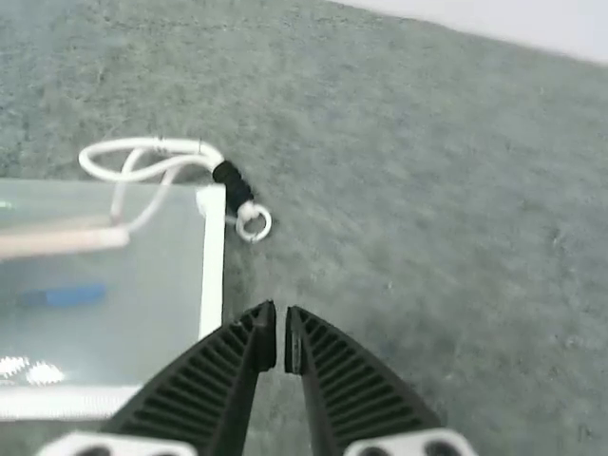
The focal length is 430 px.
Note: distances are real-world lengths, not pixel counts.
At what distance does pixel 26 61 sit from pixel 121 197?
159 millimetres

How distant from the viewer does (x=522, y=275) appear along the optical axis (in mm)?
322

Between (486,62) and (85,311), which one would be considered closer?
(85,311)

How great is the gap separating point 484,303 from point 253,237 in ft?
0.554

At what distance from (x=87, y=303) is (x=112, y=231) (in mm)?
50

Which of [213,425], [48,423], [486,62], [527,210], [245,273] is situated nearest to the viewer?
[213,425]

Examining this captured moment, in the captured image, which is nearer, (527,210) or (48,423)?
(48,423)

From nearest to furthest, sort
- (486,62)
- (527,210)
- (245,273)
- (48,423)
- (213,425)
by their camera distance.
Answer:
1. (213,425)
2. (48,423)
3. (245,273)
4. (527,210)
5. (486,62)

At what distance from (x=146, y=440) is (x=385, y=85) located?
0.393 meters

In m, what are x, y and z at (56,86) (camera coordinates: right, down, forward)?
(-0.200, -0.111, 0.335)

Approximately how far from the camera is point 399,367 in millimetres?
266

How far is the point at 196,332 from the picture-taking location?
256 mm

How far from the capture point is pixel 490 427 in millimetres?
257

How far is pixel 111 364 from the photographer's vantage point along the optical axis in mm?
237

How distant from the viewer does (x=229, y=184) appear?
0.992 feet

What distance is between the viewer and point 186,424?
0.084 meters

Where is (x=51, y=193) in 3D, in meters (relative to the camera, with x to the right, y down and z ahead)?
(-0.174, -0.024, 0.286)

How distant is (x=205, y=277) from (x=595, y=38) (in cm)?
51.3

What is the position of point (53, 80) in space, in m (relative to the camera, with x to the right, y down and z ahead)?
(-0.205, -0.117, 0.338)

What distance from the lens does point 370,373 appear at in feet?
0.331

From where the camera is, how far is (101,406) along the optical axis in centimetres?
22.1

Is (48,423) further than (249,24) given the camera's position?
No

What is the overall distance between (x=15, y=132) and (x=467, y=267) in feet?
1.118
